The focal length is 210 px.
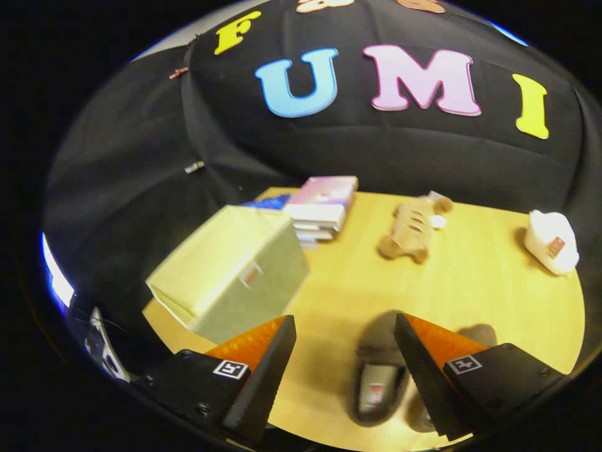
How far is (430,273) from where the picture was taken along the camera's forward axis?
1.131 feet

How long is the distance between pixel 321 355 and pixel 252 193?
3.060 ft

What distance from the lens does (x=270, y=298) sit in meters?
0.344

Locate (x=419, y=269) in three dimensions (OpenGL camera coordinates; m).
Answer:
(0.239, -0.103, -0.363)

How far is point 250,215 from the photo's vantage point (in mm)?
430

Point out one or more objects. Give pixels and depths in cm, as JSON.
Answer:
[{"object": "wooden table", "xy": [492, 295], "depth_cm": 24.3}]

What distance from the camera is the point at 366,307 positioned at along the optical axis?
33.6 centimetres

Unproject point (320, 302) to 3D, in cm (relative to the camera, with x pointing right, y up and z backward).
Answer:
(3.2, -17.1, -37.6)

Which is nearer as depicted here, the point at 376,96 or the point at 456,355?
the point at 456,355

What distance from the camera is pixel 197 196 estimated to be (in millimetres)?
996

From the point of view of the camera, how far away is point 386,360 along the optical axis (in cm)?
23.5

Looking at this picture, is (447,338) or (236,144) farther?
(236,144)

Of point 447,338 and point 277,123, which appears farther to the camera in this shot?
point 277,123

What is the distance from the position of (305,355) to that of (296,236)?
0.820 ft

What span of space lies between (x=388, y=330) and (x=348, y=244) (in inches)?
10.18

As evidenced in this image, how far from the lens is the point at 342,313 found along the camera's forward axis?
13.42 inches

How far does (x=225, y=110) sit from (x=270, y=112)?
27.1 centimetres

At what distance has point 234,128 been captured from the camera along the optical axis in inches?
32.57
